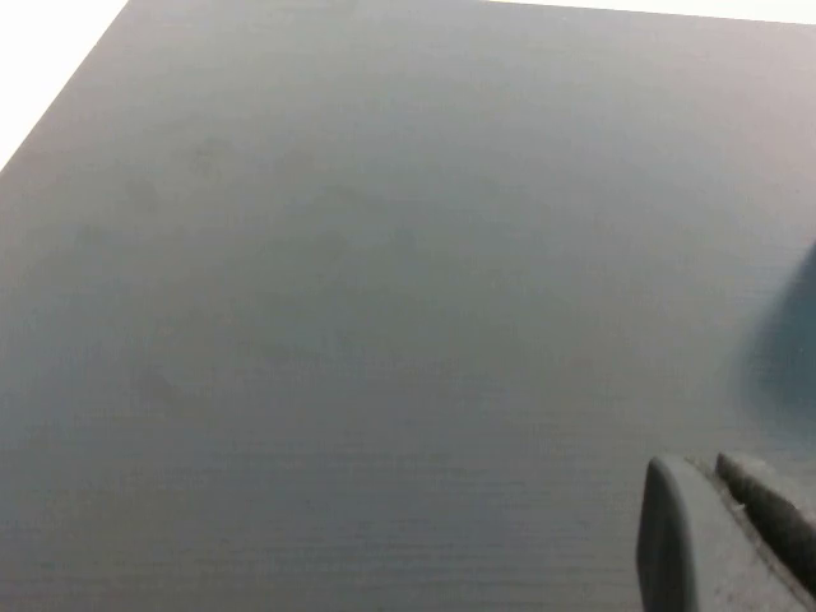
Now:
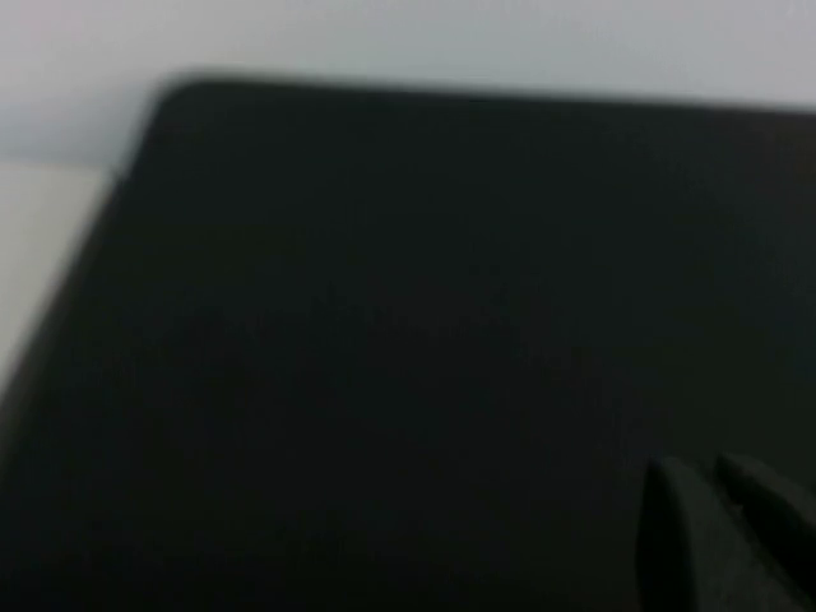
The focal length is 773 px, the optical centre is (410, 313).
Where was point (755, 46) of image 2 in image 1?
out of view
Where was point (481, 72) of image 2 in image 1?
out of view
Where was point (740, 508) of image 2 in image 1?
on the gripper
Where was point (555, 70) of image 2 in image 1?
out of view
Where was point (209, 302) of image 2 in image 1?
[195, 97]
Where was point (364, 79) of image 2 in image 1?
out of view
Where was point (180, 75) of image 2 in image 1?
out of view
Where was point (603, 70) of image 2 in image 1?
out of view
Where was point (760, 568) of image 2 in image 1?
on the gripper
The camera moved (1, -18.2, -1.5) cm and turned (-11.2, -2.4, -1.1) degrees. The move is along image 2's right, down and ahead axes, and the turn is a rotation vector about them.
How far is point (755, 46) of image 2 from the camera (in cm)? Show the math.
Match in image 1: out of view, so can't triangulate
Depth by eye ≈ 48.1 cm
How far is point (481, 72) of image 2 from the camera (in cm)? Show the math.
Match in image 1: out of view, so can't triangulate
Depth by eye ≈ 50.2 cm
